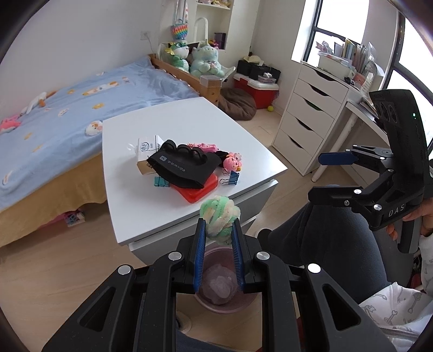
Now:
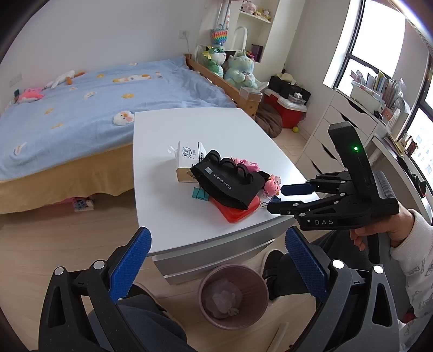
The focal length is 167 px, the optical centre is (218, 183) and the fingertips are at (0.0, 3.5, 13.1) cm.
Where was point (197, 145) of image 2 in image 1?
[154, 138]
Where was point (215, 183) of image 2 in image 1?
[169, 168]
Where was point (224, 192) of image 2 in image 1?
[179, 175]
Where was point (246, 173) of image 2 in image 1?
[200, 154]
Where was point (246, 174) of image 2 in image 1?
[201, 155]
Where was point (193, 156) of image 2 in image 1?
[150, 148]
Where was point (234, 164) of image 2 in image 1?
[189, 148]
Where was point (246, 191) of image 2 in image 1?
[201, 171]
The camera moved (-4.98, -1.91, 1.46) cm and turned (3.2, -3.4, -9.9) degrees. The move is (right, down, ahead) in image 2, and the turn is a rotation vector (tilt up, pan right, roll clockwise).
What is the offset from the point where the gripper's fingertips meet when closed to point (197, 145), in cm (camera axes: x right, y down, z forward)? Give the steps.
Same point in image 1: (154, 138)
Lens distortion: too large to triangulate
Depth ≈ 28.1 cm
Right of the camera ≈ -3.6 cm
Down from the camera ≈ -6.6 cm
Offset = (right, down, depth) - fingertips = (-3.6, -6.6, 28.1) - (0.0, 3.5, 13.1) = (-3.6, -10.1, 15.0) cm
Would closing now pinch that exact spot? no
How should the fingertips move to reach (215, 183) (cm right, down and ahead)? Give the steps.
Same point in image 1: (169, 168)
Lens distortion: small
Corrected for the turn = (169, 168) rotated by (-3.2, 3.4, 9.9) degrees = (182, 170)
Shift in x = 182 - 215 = -33 px
Pixels from centre = 182 - 218 = -36 px
Depth = (focal length · move right - pixels from centre · move ahead) / shift = (167 · (-4.98) - (-36) · 1.46) / (-33) = (-831.66 - (-52.56)) / (-33) = -779.1 / (-33) = 23.6 cm
Right of the camera = (x - centre x) · depth / focal length = (215 - 218) · 23.6 / 167 = -0.4 cm
Down from the camera = (y - centre y) · depth / focal length = (183 - 183) · 23.6 / 167 = 0.0 cm
Offset = (right, down, depth) - fingertips = (-0.4, 0.0, 23.6) - (0.0, 3.5, 13.1) = (-0.4, -3.5, 10.5) cm
Would closing now pinch that exact spot? no
